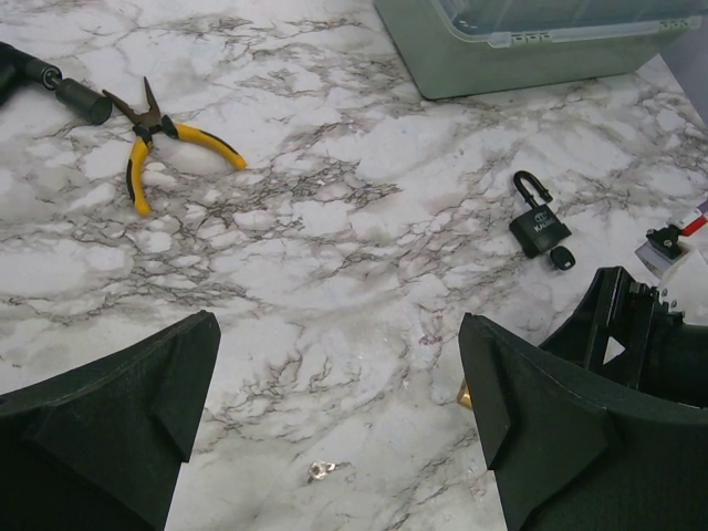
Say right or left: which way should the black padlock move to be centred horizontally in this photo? Left.
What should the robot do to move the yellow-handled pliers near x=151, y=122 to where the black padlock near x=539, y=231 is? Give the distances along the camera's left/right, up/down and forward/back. 16.0 in to the right; 4.1 in down; 2.1 in forward.
